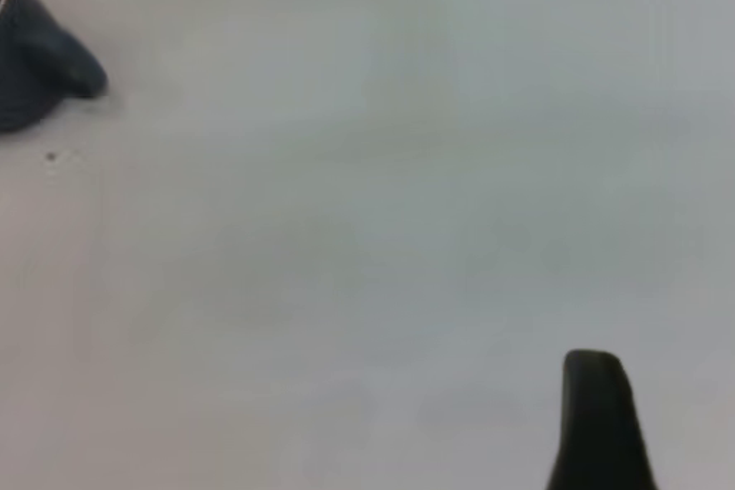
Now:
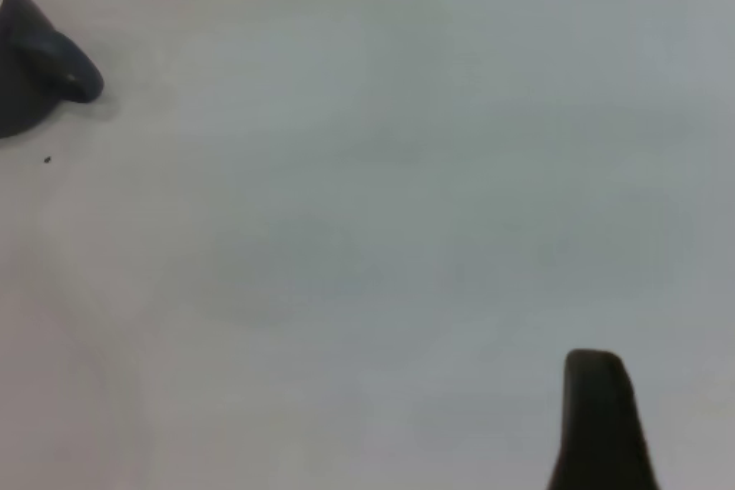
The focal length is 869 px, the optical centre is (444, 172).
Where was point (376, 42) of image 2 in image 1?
[378, 38]
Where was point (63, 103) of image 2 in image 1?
[66, 99]
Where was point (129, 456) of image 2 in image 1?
[132, 451]
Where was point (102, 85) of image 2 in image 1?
[105, 80]
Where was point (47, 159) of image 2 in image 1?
[50, 156]
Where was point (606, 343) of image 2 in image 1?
[606, 345]
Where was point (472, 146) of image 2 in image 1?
[473, 143]
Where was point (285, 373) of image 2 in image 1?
[287, 368]
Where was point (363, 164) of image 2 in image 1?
[365, 160]
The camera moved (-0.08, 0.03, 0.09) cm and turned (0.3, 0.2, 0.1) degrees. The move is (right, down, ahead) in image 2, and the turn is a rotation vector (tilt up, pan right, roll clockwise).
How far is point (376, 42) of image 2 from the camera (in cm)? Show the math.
In image 1: (378, 38)
Lens distortion: small
Corrected for the turn = (378, 38) rotated by (-0.3, -0.2, -0.1) degrees = (375, 43)
Shift in x = 375 - 376 = -1 px, too small to triangulate
Depth by eye ≈ 60.6 cm
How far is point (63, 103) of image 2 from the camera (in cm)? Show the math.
In image 1: (66, 99)
Lens distortion: small
Corrected for the turn = (66, 99) rotated by (-0.3, -0.2, -0.1) degrees = (62, 104)
Shift in x = 62 - 63 = -1 px, too small to triangulate
Depth by eye ≈ 57.9 cm
